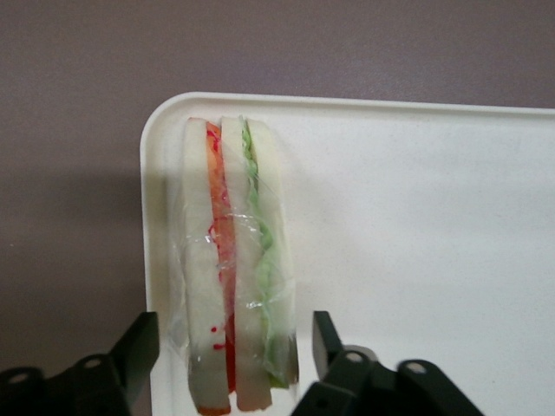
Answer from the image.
Check which of the spot at (81,68) and the spot at (479,356) is farther from the camera.
the spot at (479,356)

Which of the spot at (334,346) and the tray at (416,217) is at the front, depth-wise?
the spot at (334,346)

What's the z-distance of the spot at (497,246) from the camera?
about 8.8 inches

Measure the tray at (416,217) to the spot at (300,175), straight line.
about 3.2 inches

